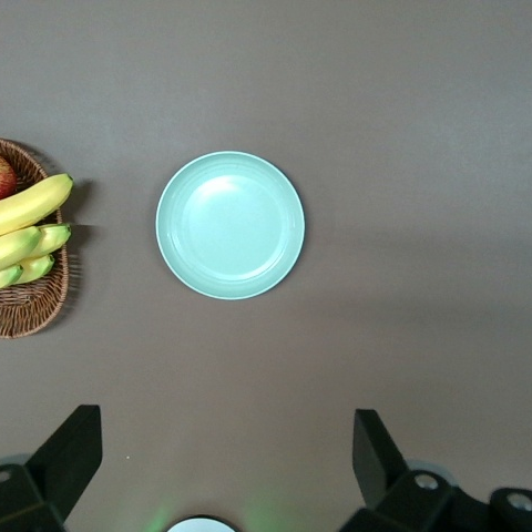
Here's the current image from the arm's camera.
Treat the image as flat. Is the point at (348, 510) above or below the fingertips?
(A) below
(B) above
A

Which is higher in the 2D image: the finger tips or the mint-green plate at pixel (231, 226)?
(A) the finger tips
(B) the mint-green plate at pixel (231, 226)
B

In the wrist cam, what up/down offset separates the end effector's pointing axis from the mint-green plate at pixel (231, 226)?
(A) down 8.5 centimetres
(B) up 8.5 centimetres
B

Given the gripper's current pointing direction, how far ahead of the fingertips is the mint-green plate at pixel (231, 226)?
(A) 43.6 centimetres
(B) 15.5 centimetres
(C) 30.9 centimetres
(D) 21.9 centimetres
A

